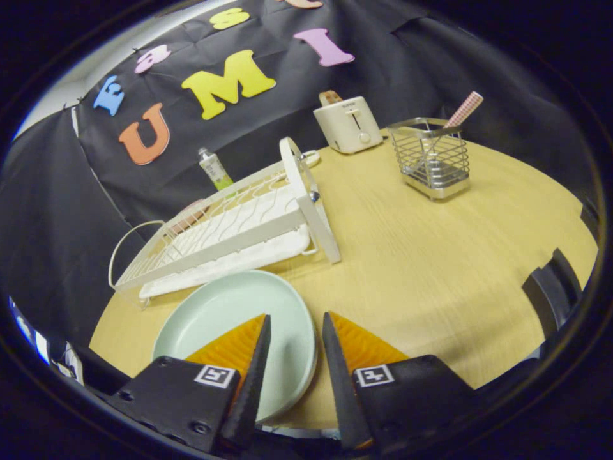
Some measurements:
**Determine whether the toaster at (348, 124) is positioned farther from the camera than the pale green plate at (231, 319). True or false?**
true

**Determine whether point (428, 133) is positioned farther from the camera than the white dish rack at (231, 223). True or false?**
false

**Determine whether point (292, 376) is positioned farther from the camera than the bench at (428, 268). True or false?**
false

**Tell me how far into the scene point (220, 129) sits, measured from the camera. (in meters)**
0.698 meters

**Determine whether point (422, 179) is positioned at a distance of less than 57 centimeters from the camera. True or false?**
true

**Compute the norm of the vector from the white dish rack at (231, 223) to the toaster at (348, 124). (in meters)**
0.384 meters

